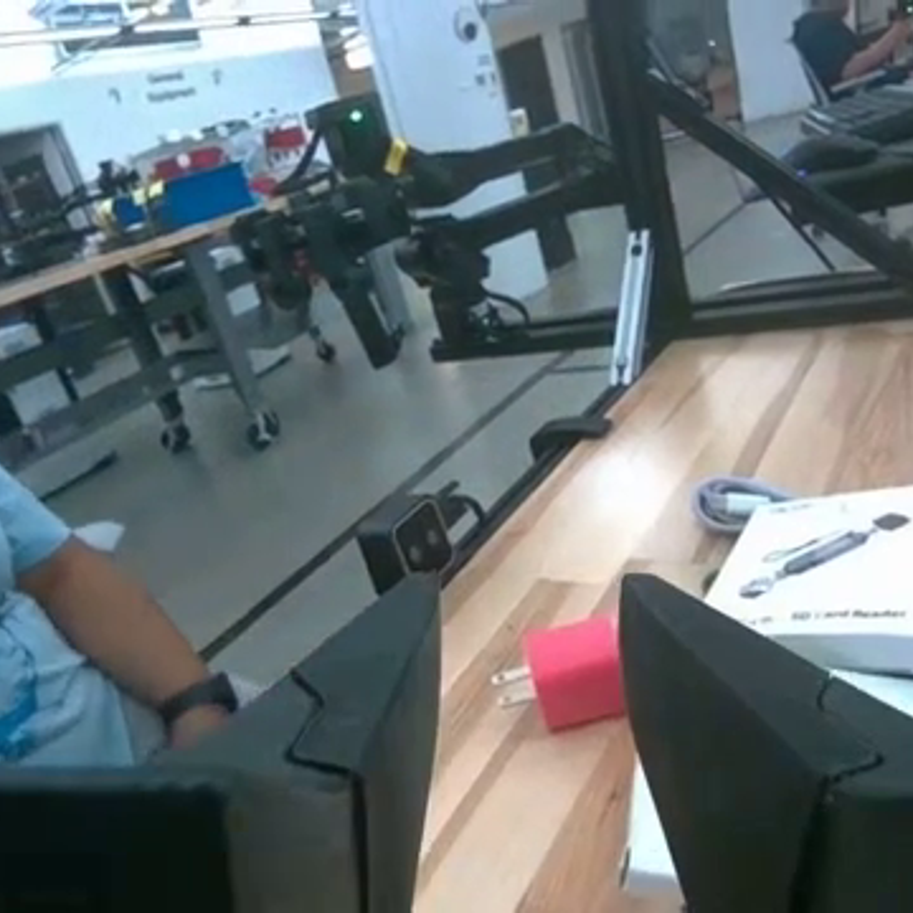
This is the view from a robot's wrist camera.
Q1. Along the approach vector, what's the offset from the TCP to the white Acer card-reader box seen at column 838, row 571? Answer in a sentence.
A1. Along where the gripper points, the separation between its tips and the white Acer card-reader box seen at column 838, row 571 is 18.8 cm.

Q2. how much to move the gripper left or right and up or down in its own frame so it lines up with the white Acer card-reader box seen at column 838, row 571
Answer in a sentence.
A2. To center the white Acer card-reader box seen at column 838, row 571 on the tool axis, the gripper moves 13.8 cm to the right and 9.6 cm down.

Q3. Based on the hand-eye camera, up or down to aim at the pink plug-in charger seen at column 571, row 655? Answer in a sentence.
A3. For pointing at the pink plug-in charger seen at column 571, row 655, the required shift in the wrist image is down.

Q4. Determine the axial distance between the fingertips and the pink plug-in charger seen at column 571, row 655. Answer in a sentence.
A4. Counting only the direction the gripper points, the pink plug-in charger seen at column 571, row 655 is ahead of the jaw tips by 19.6 cm.

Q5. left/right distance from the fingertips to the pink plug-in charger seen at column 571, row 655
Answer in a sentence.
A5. The lateral shift required before the jaws line up with the pink plug-in charger seen at column 571, row 655 is 3.8 cm to the right.

